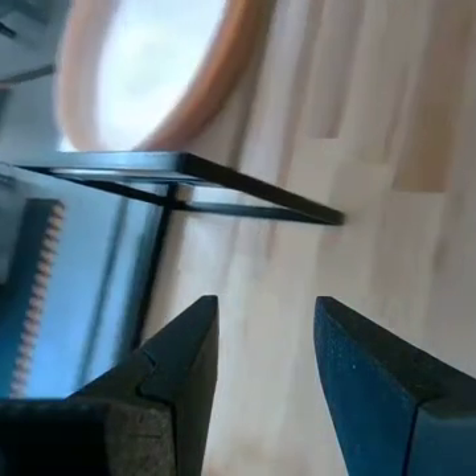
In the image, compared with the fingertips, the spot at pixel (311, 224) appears higher.
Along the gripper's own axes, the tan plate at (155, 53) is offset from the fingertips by 0.065 m left, 0.077 m up and 0.229 m forward.
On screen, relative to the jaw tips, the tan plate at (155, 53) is higher.
